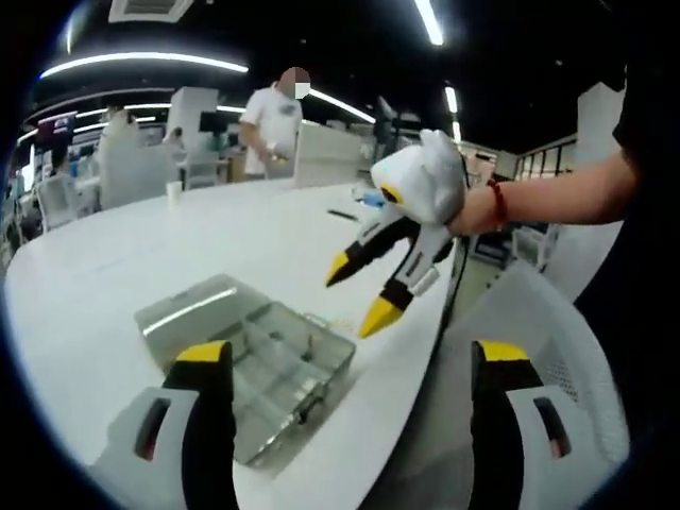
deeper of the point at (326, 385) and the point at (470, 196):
The point at (470, 196).
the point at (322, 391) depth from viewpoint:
0.165m.
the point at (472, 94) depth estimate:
3.074m.
